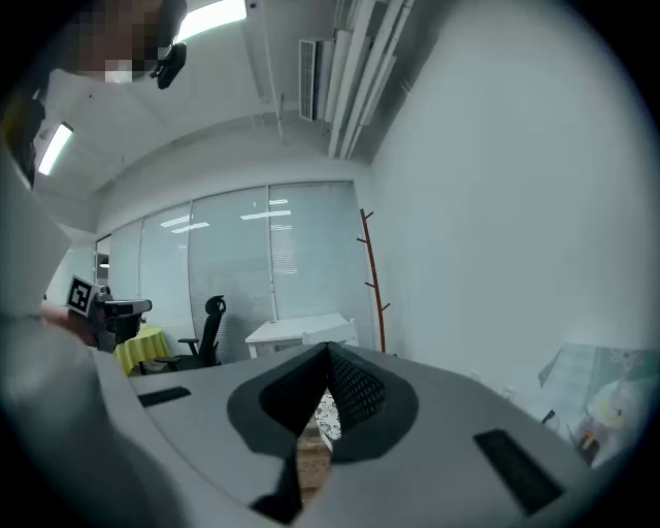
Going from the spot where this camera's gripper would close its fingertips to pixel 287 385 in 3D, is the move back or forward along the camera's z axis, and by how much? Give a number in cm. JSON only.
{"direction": "back", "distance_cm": 4.5}

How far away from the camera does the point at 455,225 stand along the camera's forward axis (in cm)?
83.3

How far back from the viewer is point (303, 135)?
179.7 cm

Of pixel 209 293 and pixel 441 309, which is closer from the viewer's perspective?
pixel 441 309

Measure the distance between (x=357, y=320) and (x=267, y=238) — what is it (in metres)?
1.353

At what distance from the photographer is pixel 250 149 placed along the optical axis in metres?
1.684

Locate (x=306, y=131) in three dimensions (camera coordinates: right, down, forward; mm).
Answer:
(-325, -1898, 1810)

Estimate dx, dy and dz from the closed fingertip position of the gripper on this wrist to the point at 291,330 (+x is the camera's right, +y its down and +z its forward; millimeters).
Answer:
(-302, 481, 1079)

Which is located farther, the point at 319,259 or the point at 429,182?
the point at 319,259

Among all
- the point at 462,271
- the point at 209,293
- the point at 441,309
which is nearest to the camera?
the point at 462,271

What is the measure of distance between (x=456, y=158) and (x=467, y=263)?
66.3cm

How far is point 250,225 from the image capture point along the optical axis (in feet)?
5.299

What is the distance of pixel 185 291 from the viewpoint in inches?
56.42

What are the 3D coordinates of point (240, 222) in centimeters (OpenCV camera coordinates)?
(-101.1, -48.3, 160.3)

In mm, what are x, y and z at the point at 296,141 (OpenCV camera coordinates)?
(-451, -1673, 1775)

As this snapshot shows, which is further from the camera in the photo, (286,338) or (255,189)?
(255,189)

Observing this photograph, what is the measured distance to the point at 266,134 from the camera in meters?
1.728

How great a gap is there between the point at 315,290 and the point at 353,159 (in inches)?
69.91

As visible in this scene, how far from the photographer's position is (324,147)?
1.818m

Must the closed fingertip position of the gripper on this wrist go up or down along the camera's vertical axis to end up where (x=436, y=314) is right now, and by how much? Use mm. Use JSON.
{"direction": "down", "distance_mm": 337}

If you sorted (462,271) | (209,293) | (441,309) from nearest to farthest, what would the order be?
(462,271)
(441,309)
(209,293)

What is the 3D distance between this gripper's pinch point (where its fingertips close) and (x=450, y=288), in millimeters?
1188

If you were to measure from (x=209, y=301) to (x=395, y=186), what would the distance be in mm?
2061

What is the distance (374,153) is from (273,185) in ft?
4.355

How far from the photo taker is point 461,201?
2.465 feet

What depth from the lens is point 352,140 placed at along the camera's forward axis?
5.088ft

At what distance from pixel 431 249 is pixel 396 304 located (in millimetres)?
806
